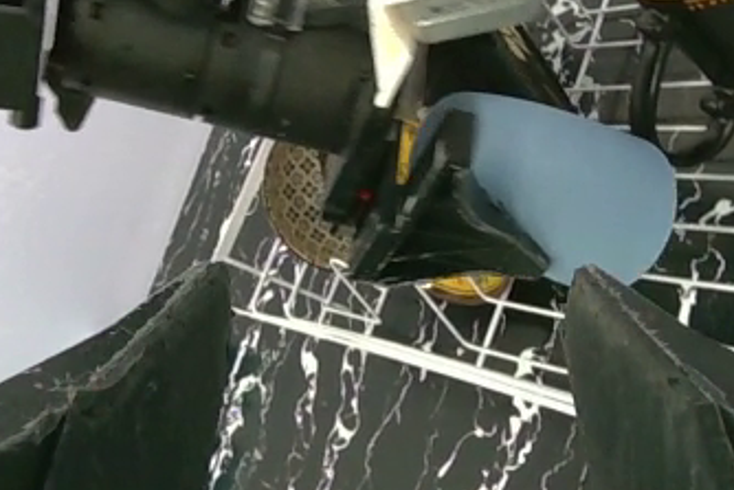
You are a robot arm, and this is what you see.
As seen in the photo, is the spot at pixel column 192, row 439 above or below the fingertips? below
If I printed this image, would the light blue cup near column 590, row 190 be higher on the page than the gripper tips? yes
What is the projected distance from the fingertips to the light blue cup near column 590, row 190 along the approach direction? 144 mm
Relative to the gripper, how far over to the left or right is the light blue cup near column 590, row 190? 82 mm right
